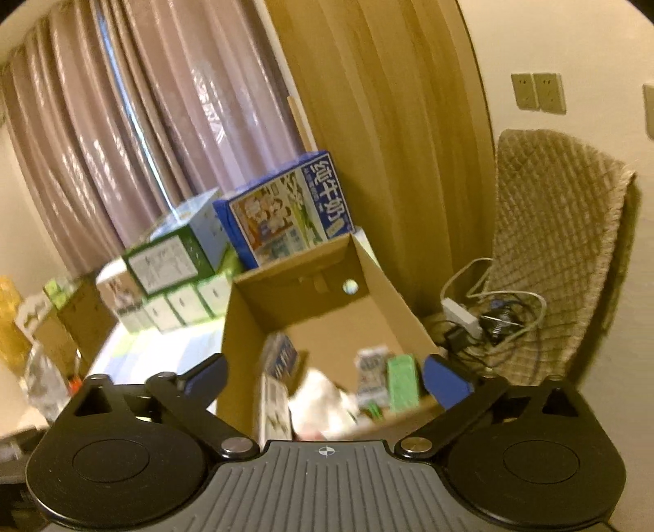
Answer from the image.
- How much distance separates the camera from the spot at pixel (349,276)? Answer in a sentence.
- The spot at pixel (349,276) appears at a camera distance of 52.9 cm.
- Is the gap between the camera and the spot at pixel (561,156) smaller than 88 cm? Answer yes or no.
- yes
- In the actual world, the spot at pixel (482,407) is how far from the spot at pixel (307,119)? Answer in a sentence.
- The distance separating the spot at pixel (482,407) and the spot at pixel (307,119) is roughly 75.7 cm.
